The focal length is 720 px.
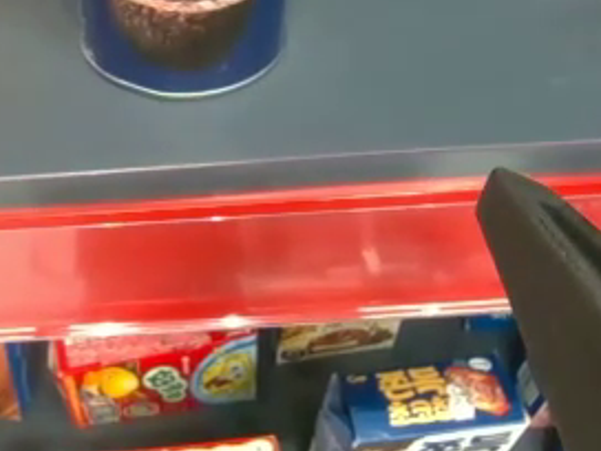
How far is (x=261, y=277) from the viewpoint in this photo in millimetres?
216

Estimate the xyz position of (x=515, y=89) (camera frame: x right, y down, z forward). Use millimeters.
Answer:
(65, -42, 245)

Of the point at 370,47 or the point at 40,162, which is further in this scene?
the point at 370,47

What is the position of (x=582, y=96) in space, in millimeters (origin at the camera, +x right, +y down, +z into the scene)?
(84, -40, 247)

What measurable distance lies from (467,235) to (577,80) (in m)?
0.068

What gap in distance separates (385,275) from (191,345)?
317 millimetres

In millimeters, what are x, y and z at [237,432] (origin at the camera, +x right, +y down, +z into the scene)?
(-49, 158, 554)

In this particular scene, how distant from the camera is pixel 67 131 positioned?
0.700ft

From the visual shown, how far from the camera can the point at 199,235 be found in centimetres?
20.4

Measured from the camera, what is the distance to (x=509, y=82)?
0.247 metres

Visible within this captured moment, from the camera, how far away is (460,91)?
24.2 centimetres

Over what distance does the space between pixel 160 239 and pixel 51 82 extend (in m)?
0.069

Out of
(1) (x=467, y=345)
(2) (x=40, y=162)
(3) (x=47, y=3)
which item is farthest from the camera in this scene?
(1) (x=467, y=345)

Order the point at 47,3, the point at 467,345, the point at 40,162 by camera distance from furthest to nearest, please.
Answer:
1. the point at 467,345
2. the point at 47,3
3. the point at 40,162

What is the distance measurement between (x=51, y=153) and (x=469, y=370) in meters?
0.320

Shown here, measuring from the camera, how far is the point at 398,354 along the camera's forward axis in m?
0.539

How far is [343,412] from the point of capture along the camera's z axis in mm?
434

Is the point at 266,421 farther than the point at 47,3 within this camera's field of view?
Yes

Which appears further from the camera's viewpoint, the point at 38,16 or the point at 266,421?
the point at 266,421

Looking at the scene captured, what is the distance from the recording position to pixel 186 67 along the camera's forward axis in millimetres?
219

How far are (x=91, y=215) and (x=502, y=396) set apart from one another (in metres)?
0.324

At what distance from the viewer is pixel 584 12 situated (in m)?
0.275
